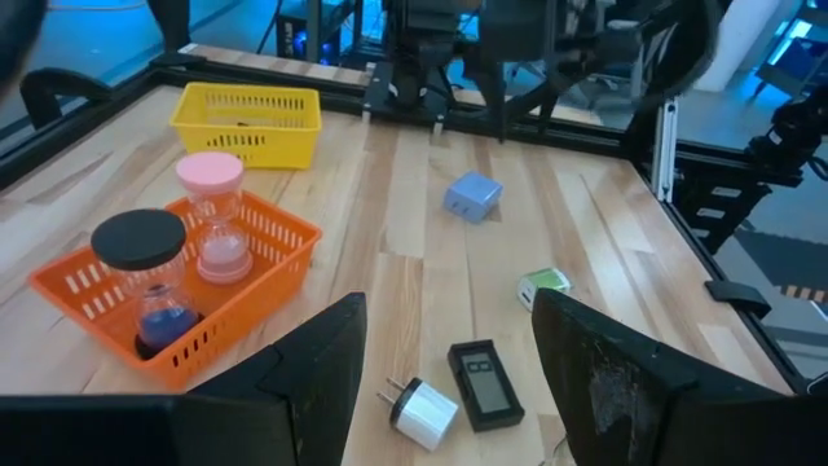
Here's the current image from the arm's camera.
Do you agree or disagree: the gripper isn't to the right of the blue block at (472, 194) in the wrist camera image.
Agree

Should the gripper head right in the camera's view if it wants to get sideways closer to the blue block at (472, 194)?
Yes

